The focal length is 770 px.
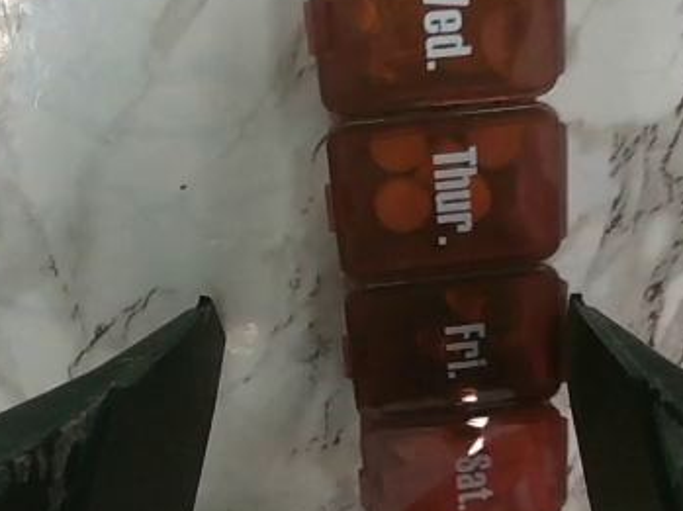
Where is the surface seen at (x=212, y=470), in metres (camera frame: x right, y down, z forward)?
(-0.028, 0.047, 0.172)

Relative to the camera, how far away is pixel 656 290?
16.0cm

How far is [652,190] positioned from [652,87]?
0.021m

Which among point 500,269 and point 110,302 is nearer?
point 500,269

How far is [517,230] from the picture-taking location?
0.129 meters

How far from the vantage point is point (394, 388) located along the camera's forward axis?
0.140m

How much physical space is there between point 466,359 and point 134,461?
0.196ft

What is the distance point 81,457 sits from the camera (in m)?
0.092

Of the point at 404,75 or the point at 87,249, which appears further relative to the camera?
the point at 87,249

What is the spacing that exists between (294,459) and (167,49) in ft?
0.295

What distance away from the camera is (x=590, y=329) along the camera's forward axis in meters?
0.123

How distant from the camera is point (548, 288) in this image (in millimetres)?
134

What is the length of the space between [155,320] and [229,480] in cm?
4.1

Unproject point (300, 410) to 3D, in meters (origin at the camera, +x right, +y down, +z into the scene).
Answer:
(-0.008, 0.033, 0.167)

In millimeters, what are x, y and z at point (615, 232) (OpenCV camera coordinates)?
(57, -5, 155)

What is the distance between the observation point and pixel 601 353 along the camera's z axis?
0.377ft

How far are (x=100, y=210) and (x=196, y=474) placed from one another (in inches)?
2.06

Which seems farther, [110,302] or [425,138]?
[110,302]

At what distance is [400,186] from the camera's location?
0.126m

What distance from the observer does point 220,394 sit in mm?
165

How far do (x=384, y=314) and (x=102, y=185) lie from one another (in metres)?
0.058
